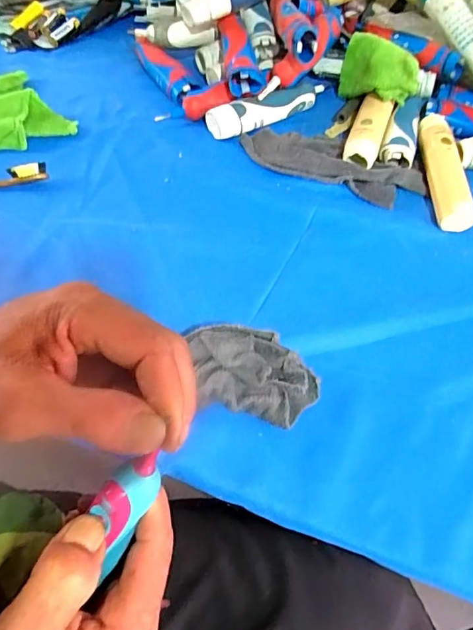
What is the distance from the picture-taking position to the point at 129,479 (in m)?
0.226

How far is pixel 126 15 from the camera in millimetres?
591

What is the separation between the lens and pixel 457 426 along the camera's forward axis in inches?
13.06

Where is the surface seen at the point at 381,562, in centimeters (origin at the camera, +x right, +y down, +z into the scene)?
(9.3, 15.8, 29.9)

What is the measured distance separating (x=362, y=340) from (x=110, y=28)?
515mm

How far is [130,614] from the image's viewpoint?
22.2cm

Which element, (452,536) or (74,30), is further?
(74,30)

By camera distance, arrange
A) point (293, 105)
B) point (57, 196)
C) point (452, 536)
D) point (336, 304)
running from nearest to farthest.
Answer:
point (452, 536) < point (336, 304) < point (57, 196) < point (293, 105)

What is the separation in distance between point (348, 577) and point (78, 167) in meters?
0.417

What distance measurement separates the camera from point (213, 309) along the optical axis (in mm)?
383

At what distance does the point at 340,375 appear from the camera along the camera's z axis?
1.157ft

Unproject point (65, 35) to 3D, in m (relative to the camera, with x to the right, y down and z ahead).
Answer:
(-0.212, -0.348, 0.576)

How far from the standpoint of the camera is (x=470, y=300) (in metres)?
0.391

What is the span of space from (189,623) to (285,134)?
0.439 metres

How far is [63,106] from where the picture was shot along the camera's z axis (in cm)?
50.4

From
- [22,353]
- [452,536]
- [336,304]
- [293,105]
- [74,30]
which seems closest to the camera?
[22,353]

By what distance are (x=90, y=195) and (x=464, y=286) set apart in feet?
1.156

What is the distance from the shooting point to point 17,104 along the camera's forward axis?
18.49 inches

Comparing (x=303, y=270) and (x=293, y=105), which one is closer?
(x=303, y=270)

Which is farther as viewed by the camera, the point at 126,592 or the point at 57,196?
the point at 57,196

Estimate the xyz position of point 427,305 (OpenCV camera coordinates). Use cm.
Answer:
(16.2, -0.9, 38.4)

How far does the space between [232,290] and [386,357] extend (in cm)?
13.6

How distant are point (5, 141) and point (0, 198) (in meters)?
0.070
